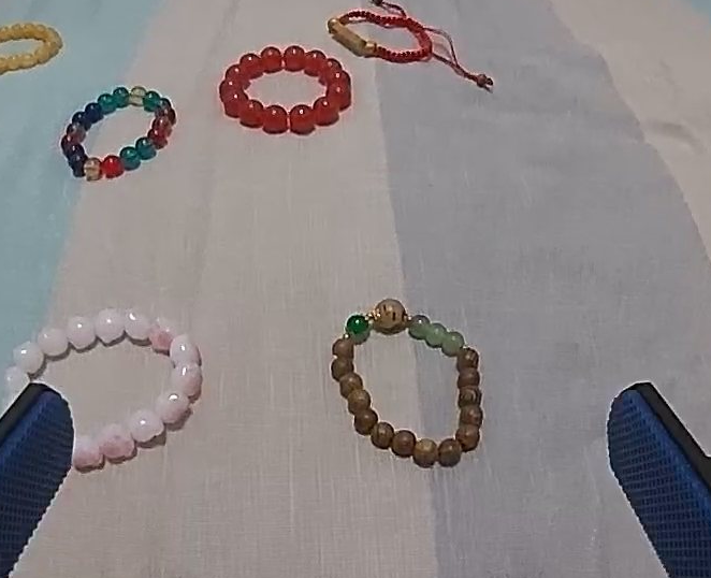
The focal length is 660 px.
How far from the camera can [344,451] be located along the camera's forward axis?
223 mm

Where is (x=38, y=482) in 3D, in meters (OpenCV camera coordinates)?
(-0.051, 0.033, 0.096)

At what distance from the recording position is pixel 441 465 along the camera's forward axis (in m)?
0.221

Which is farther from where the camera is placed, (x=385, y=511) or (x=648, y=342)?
(x=648, y=342)

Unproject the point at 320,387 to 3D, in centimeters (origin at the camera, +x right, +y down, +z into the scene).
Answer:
(-1.3, 3.6, 23.9)

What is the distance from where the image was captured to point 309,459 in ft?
0.725

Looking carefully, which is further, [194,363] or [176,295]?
[176,295]

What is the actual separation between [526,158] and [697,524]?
0.265 m

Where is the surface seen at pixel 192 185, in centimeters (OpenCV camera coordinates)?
(-7.6, -4.8, 30.1)

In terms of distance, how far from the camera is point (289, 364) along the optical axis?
0.244 meters

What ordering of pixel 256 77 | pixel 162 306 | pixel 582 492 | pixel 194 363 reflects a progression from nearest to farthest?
1. pixel 582 492
2. pixel 194 363
3. pixel 162 306
4. pixel 256 77

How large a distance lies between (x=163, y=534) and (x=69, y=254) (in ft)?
0.440

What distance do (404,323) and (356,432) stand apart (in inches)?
1.95

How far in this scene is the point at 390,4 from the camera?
41.9cm

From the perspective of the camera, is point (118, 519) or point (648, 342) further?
point (648, 342)

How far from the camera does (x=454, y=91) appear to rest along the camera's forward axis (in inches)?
14.00

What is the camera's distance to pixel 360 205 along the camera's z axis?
29.7 centimetres

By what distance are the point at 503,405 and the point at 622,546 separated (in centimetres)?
6.8

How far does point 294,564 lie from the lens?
0.649ft

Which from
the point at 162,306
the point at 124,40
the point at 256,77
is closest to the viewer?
the point at 162,306

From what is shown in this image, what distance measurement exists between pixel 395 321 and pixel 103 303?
0.387ft

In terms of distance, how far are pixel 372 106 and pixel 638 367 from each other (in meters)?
0.192

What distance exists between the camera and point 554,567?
19.8 cm
